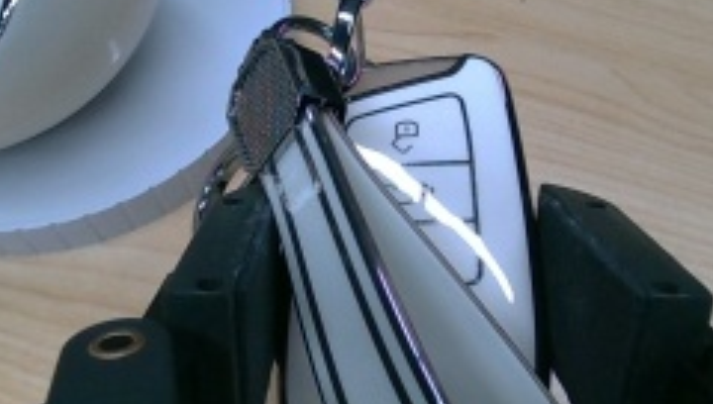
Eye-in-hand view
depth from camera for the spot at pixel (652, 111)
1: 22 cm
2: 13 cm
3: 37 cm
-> 1
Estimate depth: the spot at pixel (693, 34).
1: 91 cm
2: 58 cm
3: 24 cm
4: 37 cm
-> 3
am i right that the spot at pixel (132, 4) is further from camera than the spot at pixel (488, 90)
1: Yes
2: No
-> 1
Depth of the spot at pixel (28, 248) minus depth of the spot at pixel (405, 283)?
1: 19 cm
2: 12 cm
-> 2
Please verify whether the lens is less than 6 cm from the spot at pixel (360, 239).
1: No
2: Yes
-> 1
